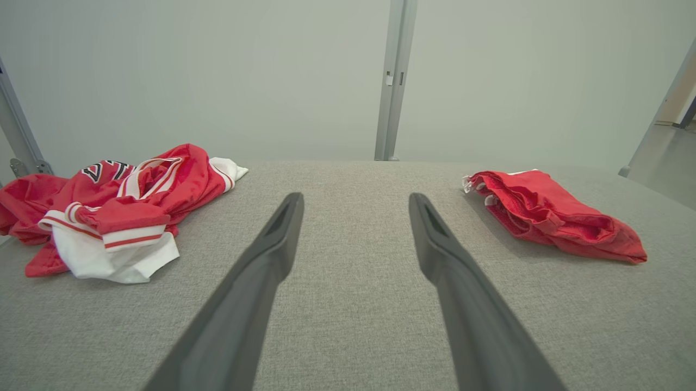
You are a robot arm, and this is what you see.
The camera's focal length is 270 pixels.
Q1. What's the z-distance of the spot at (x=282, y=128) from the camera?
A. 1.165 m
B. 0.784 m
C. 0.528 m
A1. B

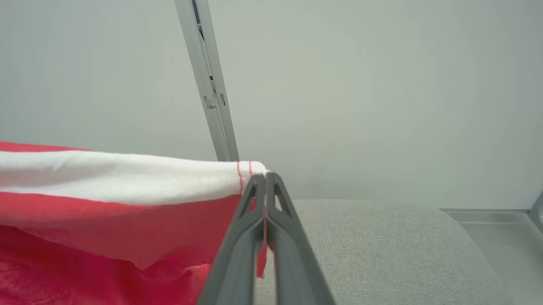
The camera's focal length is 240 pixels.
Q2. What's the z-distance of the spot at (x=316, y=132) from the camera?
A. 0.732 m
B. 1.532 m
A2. A

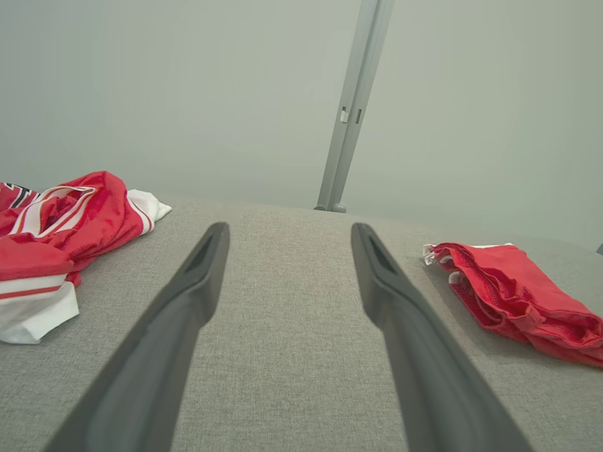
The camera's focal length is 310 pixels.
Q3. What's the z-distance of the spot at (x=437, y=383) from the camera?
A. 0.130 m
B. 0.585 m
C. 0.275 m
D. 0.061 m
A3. D

